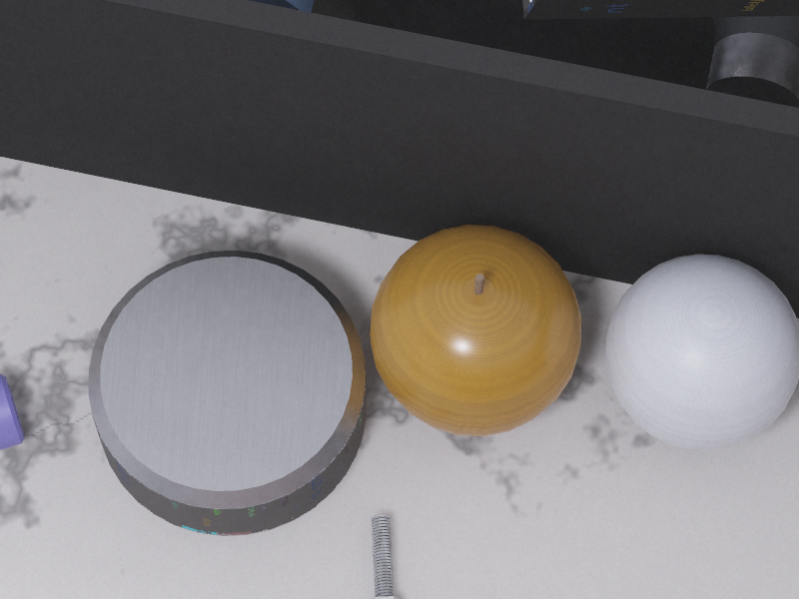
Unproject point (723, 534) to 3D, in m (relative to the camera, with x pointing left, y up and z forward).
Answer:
(-0.101, -0.073, 0.750)

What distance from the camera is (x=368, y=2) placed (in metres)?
0.82

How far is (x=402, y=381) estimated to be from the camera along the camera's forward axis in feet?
2.38

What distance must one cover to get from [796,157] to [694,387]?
0.08m

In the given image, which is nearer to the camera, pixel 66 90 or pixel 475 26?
pixel 66 90

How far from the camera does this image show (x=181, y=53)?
0.71m

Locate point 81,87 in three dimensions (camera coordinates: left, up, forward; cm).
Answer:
(9.8, 6.5, 74.1)

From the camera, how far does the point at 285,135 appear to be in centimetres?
74.0

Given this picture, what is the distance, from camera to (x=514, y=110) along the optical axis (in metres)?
0.69

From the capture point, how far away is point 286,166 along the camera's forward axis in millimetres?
760

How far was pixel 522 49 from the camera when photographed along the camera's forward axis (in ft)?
2.67

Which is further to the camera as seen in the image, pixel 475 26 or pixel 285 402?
pixel 475 26

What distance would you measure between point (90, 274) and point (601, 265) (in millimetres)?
166

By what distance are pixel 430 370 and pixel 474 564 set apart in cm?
6.8

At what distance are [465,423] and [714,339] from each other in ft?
0.26

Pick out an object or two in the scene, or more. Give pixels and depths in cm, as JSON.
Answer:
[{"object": "bolt", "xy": [382, 557], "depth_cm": 73.9}]

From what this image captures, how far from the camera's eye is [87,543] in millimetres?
748

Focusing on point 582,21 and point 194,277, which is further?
point 582,21
